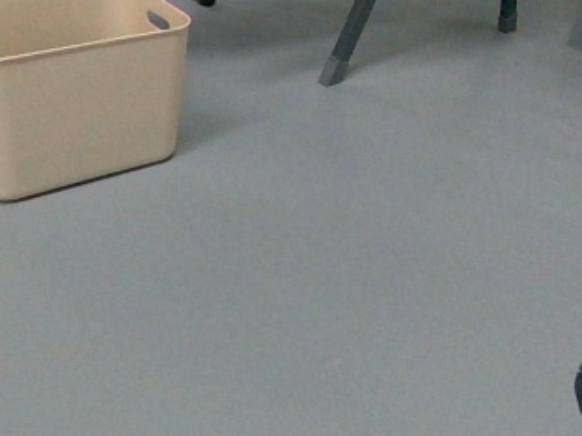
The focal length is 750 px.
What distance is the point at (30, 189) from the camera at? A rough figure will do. 108 cm
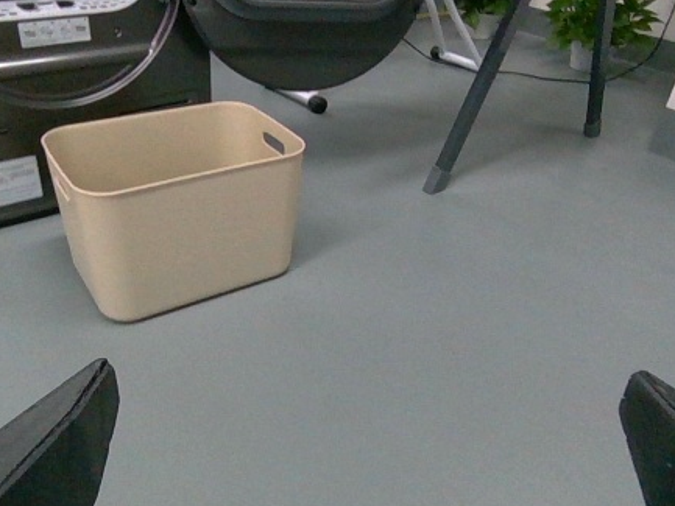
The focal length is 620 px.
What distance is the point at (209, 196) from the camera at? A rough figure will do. 95 cm
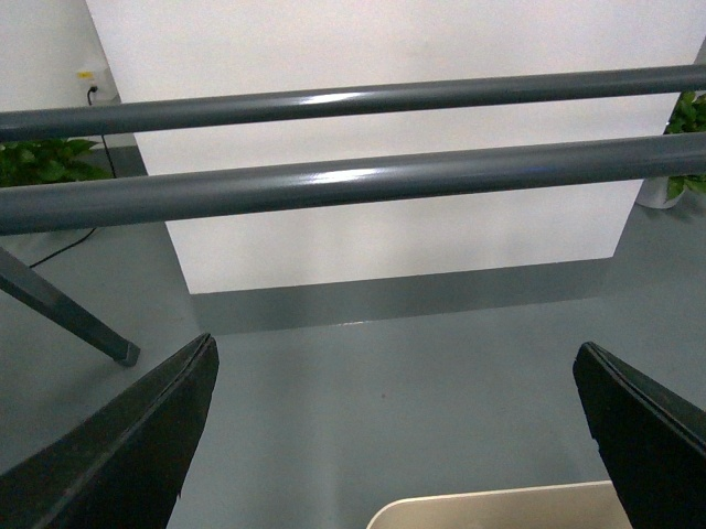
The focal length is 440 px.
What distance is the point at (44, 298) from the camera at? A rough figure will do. 67 cm
